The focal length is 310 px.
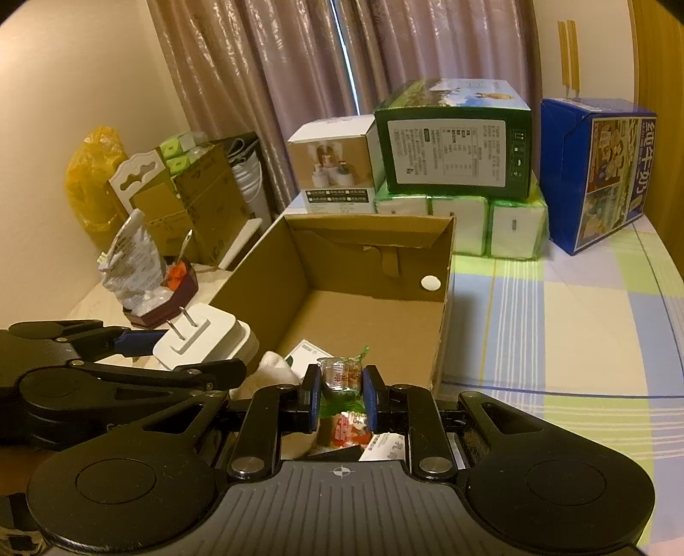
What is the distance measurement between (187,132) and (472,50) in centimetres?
127.1

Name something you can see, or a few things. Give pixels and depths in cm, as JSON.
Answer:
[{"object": "small snack packet", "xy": [342, 377], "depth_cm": 12.8}, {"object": "checked cloth", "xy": [555, 308], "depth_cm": 35.1}]

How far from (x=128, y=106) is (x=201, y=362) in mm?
1866

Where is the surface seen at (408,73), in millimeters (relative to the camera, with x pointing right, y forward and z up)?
(284, 1100, 945)

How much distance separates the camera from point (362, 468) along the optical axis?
0.057 m

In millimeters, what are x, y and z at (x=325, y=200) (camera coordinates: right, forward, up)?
(-26, 521, 160)

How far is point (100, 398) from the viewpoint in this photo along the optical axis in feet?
0.304

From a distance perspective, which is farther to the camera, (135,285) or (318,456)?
(135,285)

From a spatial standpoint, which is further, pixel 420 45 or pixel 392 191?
pixel 420 45

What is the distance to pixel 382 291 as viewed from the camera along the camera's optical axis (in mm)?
424

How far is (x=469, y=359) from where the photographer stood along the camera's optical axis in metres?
0.339

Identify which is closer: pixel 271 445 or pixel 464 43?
pixel 271 445

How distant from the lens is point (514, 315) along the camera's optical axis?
0.363m

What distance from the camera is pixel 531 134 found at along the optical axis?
0.995 feet

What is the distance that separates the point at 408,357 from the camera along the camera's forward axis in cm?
35.7

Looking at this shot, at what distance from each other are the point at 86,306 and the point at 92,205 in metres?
0.481

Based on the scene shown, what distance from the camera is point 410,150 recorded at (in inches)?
15.10

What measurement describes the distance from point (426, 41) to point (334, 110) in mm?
549
